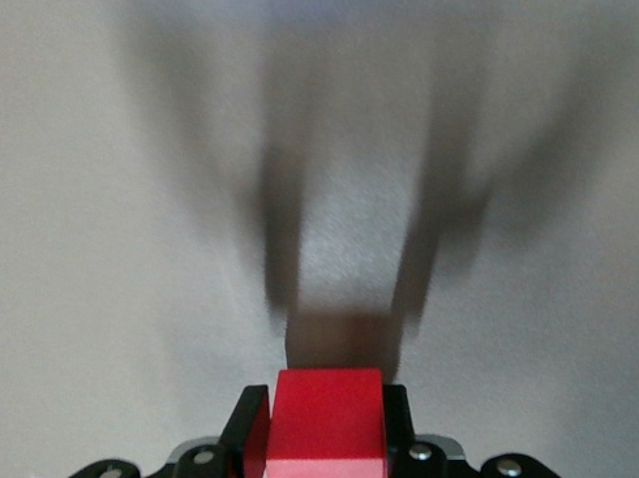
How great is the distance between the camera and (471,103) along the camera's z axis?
4.87 inches

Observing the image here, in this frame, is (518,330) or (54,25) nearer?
(54,25)

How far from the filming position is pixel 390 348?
0.551 ft

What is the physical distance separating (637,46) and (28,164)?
0.16 meters

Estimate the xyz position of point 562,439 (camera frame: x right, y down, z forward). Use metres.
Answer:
(0.091, 0.076, 0.184)

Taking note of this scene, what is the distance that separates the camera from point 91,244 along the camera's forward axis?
6.22 inches

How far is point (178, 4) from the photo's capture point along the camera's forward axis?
4.69 inches

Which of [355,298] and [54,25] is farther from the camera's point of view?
[355,298]

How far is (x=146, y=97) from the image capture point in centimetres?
13.2

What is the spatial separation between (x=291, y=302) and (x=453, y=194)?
0.06 metres

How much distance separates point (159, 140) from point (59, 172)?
0.105 ft

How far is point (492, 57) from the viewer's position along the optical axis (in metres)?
0.12

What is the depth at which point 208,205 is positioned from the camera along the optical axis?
147 mm

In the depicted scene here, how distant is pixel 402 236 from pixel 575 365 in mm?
78

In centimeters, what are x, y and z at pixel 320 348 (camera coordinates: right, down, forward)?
(0.0, 3.7, 17.1)

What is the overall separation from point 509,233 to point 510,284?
0.059ft

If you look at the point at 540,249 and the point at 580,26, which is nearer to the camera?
the point at 580,26

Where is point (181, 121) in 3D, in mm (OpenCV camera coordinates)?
(-36, -31, 134)

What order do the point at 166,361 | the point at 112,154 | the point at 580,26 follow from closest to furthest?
the point at 580,26
the point at 112,154
the point at 166,361

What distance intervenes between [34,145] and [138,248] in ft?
0.13

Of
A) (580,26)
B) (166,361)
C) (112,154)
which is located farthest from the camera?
(166,361)

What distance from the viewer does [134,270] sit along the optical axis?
161 mm

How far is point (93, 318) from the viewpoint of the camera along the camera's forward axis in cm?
17.4
